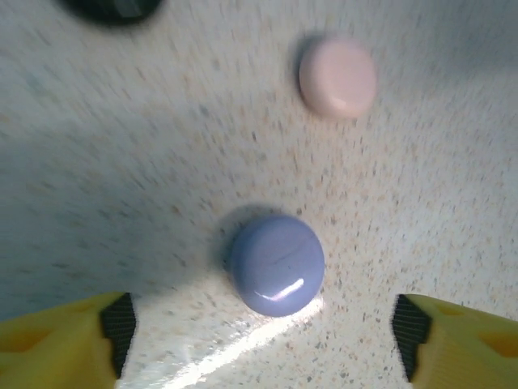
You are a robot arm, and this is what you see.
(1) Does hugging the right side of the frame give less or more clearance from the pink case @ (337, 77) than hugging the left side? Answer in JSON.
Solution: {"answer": "less"}
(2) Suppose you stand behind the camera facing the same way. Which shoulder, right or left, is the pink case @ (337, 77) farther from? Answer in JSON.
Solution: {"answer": "left"}
